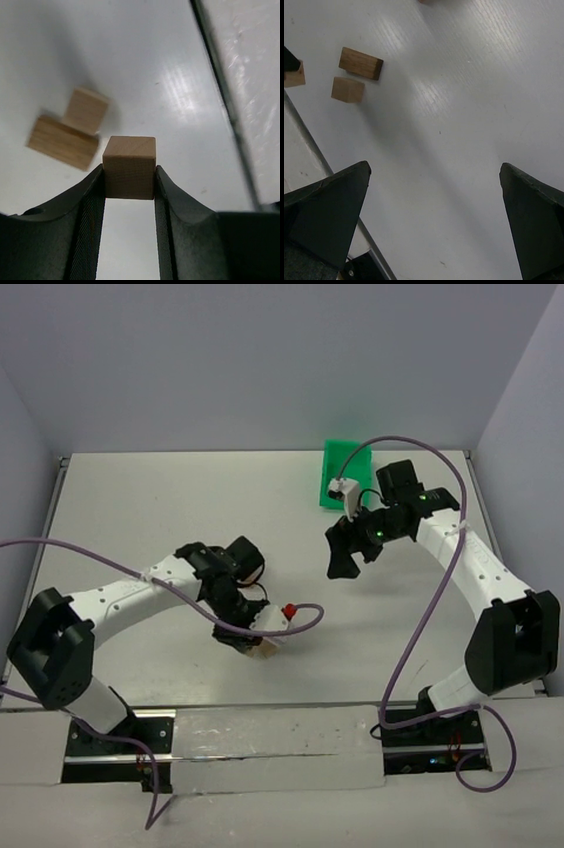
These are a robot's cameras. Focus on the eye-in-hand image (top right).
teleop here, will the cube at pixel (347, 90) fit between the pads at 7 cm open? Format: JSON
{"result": true}
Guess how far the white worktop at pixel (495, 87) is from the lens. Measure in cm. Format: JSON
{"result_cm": 27.8}
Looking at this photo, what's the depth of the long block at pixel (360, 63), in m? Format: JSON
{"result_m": 0.313}
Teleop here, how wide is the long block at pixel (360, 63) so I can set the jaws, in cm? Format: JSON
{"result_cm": 3.1}
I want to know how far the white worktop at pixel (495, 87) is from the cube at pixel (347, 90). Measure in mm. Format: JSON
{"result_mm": 194}
